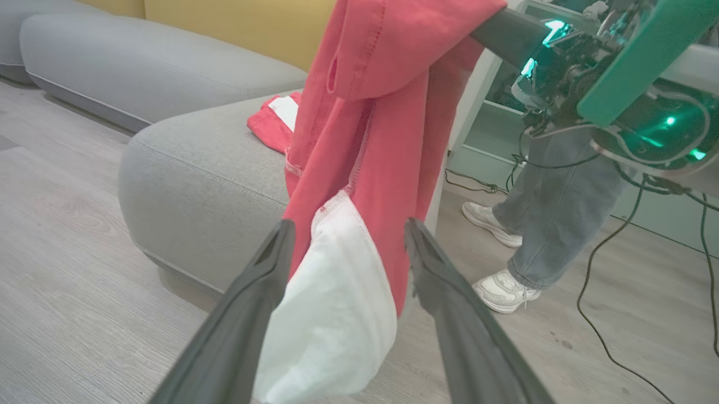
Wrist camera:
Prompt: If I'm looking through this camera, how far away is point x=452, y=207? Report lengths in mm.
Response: 1312 millimetres.

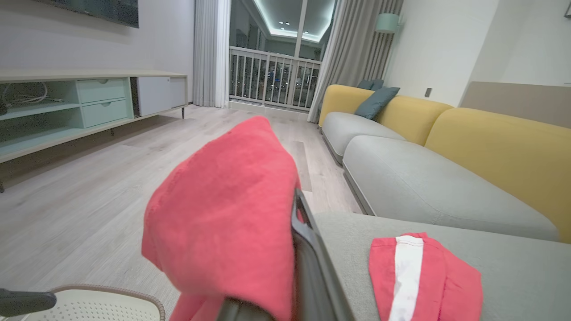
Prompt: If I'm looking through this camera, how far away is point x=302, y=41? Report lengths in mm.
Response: 4248 millimetres.

